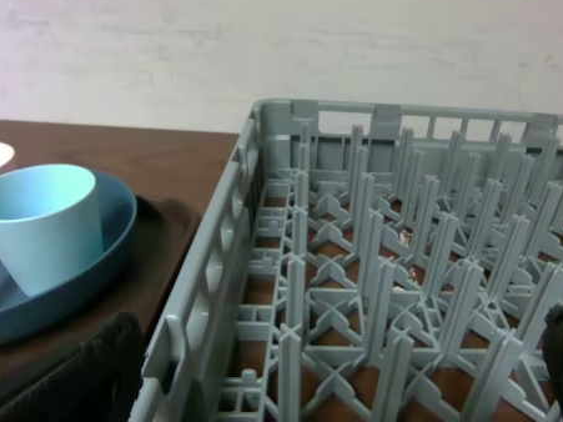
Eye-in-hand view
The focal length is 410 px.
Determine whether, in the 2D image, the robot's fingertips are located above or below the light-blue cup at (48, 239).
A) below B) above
A) below
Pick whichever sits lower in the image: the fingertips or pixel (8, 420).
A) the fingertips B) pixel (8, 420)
B) pixel (8, 420)
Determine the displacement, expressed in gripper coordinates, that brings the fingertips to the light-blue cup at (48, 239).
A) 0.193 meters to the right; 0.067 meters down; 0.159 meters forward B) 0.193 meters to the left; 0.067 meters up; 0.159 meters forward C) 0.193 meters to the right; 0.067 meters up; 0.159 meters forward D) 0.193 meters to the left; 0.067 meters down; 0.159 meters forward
D) 0.193 meters to the left; 0.067 meters down; 0.159 meters forward
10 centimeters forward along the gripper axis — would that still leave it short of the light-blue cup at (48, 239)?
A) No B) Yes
B) Yes
